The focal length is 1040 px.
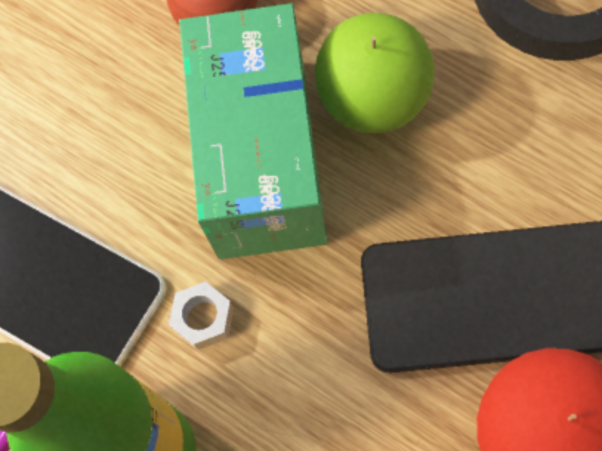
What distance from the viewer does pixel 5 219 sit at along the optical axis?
63.1cm

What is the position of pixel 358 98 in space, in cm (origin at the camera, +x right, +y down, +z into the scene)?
(3.3, -7.2, 58.7)

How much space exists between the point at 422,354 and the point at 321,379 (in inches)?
2.33

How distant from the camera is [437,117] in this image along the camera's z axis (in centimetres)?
63.9

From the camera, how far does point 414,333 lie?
590mm

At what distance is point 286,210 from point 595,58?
0.761 feet

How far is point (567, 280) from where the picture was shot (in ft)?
1.943

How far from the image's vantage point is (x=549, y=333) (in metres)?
0.583

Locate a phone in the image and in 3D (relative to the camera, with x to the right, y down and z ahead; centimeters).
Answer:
[30, 272], at (-16.0, 2.8, 61.9)

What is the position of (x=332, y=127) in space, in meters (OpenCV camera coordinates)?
(0.019, -0.060, 0.642)

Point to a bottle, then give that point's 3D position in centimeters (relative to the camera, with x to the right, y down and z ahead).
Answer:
(80, 423), at (-8.8, 7.9, 41.9)

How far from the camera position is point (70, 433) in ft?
1.364

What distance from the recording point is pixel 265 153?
1.837ft

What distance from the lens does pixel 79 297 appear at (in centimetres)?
61.2
